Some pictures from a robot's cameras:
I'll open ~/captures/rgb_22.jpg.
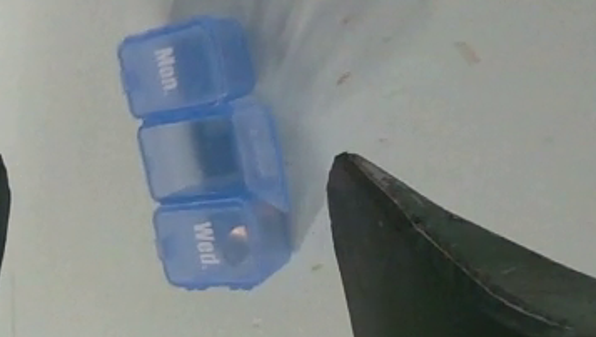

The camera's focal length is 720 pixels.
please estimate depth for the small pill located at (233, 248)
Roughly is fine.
229 mm
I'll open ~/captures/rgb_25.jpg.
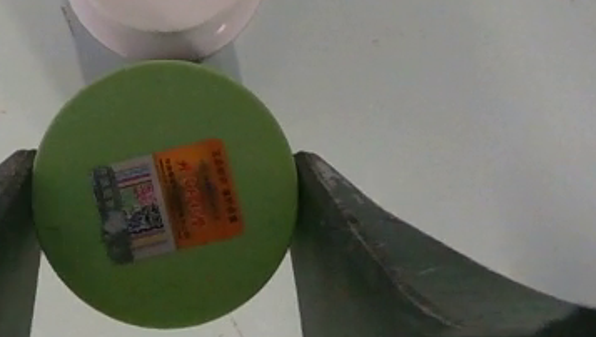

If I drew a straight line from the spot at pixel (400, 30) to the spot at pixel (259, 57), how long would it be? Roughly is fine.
47 mm
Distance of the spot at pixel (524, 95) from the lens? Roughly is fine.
251 mm
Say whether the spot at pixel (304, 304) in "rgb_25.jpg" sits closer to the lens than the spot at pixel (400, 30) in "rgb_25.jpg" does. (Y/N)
Y
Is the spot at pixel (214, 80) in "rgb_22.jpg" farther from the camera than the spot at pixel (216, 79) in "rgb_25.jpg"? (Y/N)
Y
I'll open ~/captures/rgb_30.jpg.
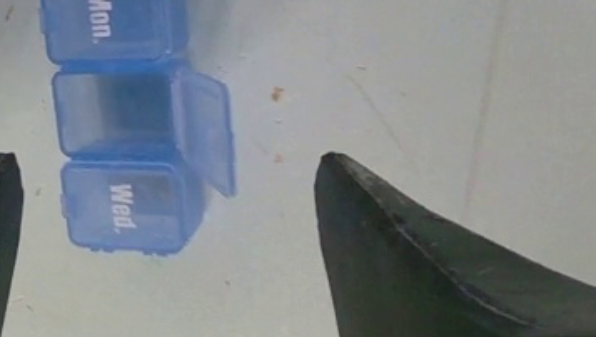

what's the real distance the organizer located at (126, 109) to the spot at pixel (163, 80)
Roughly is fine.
16 mm
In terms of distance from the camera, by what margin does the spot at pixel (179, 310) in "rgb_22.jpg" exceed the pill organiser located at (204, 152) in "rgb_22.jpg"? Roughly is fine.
44 mm
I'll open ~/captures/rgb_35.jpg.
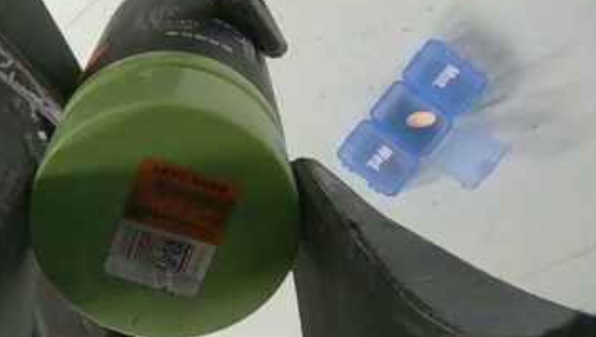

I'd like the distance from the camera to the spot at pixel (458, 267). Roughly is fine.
93 mm
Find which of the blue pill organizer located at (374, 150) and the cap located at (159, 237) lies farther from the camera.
the blue pill organizer
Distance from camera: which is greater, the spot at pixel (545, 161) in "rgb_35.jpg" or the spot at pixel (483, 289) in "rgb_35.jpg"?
the spot at pixel (545, 161) in "rgb_35.jpg"
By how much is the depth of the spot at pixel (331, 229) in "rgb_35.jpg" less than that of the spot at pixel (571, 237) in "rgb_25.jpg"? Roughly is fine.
146 mm
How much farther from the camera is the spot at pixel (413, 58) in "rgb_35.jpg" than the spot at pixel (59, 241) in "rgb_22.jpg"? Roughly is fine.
111 mm
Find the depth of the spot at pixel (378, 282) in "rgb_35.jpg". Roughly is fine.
90 mm
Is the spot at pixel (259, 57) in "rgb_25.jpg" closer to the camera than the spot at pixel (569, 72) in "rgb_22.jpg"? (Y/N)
N
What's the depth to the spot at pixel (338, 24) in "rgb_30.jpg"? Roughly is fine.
204 mm
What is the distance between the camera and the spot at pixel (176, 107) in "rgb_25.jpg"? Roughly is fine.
131 mm
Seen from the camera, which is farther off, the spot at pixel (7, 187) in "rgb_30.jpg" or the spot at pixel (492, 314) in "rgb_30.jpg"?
the spot at pixel (7, 187) in "rgb_30.jpg"
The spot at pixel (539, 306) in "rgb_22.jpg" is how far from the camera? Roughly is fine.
80 mm
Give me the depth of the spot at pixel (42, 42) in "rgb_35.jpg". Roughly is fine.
190 mm
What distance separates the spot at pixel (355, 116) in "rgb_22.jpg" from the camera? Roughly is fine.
225 mm
